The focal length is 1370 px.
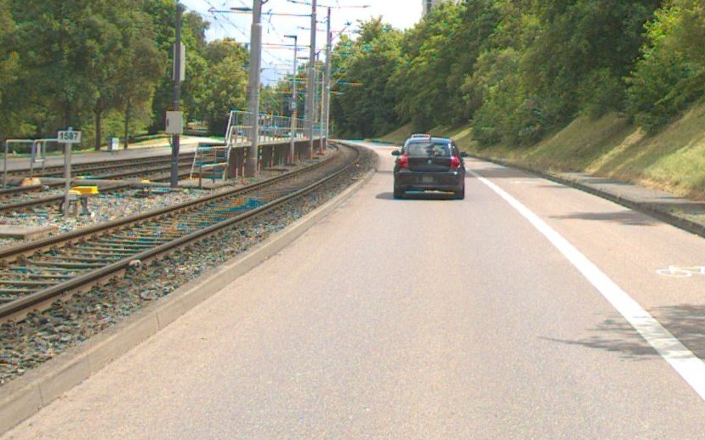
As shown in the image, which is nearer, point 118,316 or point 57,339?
point 57,339

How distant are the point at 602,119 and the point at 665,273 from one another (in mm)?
53169

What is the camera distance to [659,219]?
82.9ft

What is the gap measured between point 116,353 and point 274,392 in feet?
4.75

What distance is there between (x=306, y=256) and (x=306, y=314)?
5517 millimetres

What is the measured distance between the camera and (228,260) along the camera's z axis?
15654 mm

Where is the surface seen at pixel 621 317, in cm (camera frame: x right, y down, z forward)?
(233, 81, 1181)

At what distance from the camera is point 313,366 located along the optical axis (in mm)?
9312

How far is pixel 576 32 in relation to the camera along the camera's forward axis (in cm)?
5600

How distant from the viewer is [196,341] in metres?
10.4

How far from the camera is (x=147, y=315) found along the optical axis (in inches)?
414

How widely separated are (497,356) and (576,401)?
168 centimetres

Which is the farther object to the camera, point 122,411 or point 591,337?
point 591,337

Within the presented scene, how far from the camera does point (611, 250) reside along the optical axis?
732 inches

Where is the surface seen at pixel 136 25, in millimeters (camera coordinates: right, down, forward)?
(-11401, -9901, 74043)

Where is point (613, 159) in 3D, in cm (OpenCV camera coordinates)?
(949, -209, 4939)

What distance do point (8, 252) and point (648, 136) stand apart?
35708 mm

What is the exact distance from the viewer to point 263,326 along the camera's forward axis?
36.1ft

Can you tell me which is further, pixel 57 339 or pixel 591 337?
pixel 591 337

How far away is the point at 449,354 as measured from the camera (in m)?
9.82

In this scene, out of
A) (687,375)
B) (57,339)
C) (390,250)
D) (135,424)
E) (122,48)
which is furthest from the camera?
(122,48)

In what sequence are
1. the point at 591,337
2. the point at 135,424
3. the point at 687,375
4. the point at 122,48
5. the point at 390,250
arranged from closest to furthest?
1. the point at 135,424
2. the point at 687,375
3. the point at 591,337
4. the point at 390,250
5. the point at 122,48

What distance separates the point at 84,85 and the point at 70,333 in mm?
62172
